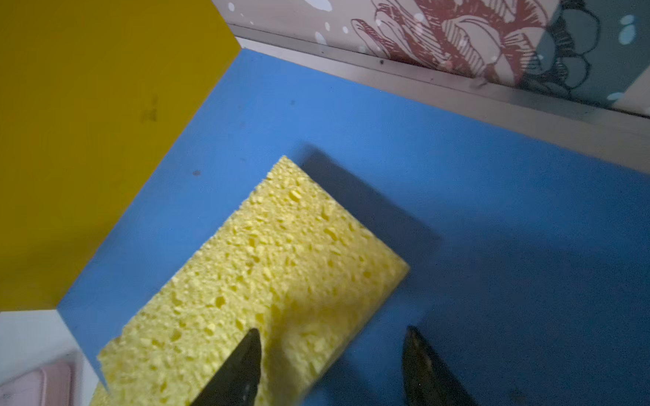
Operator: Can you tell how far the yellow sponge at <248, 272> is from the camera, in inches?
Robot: 4.4 in
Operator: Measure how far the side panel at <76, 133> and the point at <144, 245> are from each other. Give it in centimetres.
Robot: 6.5 cm
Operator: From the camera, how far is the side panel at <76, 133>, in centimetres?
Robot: 13.3 cm
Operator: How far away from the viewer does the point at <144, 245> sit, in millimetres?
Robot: 155 mm
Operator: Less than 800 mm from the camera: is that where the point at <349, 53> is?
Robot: yes
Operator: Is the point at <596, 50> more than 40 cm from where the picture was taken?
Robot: no
